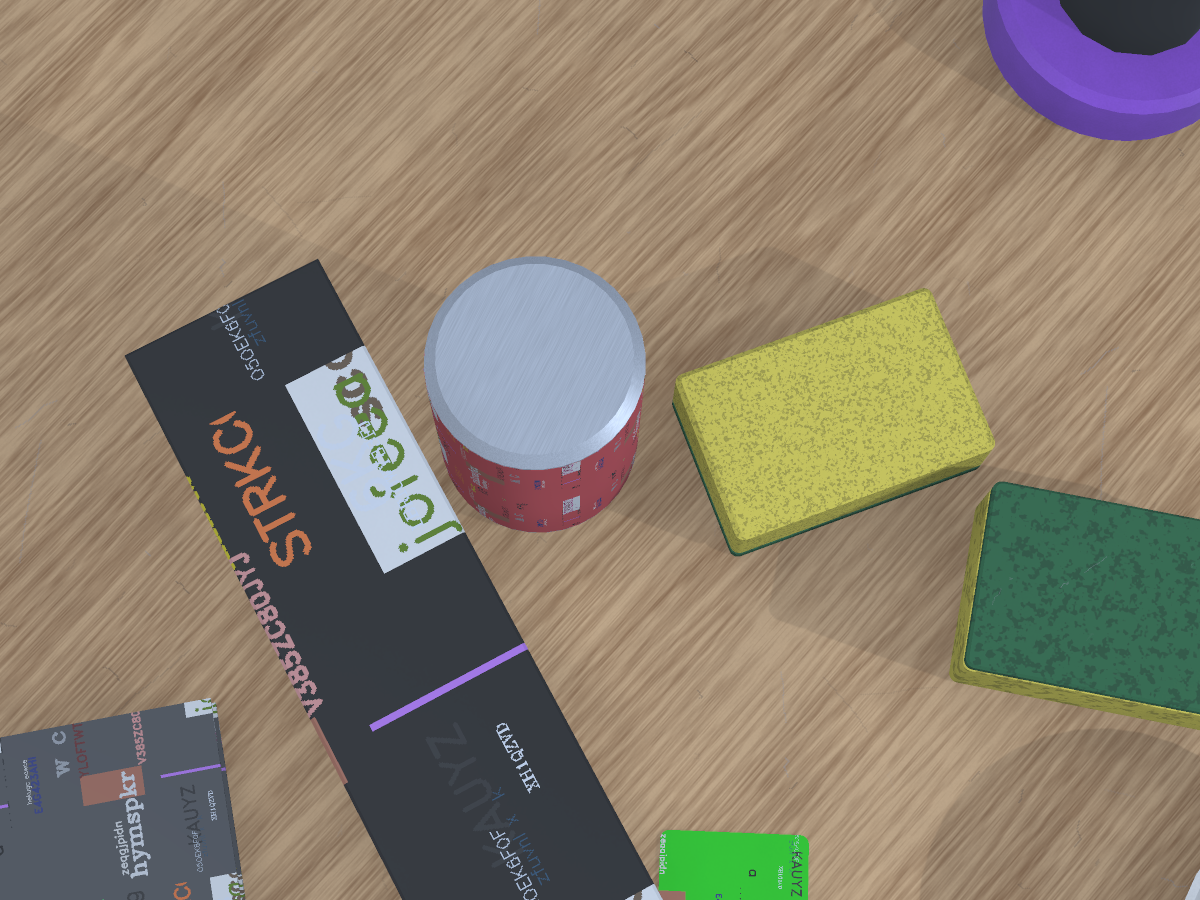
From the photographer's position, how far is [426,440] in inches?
33.36

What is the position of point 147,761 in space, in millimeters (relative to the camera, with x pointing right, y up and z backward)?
(-163, -112, -804)

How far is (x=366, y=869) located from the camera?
2.654ft

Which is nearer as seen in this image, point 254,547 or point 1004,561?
point 254,547

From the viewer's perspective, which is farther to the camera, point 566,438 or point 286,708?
point 286,708

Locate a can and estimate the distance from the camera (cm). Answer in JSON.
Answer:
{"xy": [536, 392], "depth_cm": 73.8}

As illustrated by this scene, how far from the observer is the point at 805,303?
2.829ft

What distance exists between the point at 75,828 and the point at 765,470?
27.8 centimetres

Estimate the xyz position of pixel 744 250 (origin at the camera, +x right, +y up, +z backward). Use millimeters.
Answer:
(56, 77, -867)

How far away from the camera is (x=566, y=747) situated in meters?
0.56

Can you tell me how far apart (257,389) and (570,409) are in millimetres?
178

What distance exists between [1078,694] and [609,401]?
207 millimetres

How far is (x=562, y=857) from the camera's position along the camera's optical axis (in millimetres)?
550

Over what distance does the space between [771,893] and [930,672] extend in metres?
0.10

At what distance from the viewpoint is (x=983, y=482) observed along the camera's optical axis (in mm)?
846

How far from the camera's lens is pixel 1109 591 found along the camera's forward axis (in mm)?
796

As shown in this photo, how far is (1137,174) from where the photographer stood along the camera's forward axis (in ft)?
2.88

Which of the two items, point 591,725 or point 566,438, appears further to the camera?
point 591,725
